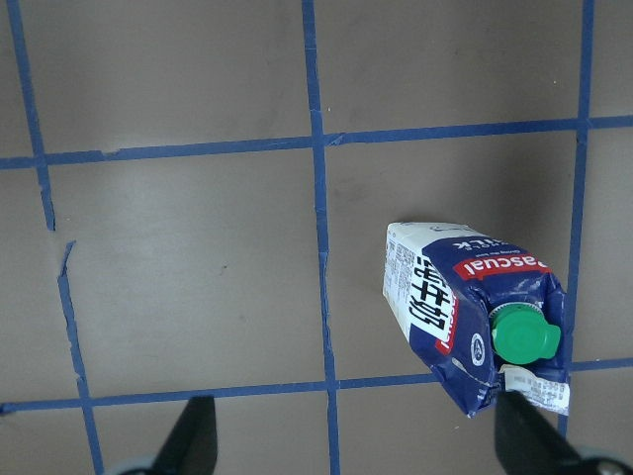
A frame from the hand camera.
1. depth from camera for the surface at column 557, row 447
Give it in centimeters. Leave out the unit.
11.1
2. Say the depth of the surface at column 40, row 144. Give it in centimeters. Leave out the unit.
39.7
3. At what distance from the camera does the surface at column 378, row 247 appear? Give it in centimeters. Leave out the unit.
42.6
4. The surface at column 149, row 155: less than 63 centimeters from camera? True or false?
true
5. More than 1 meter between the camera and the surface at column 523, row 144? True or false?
false
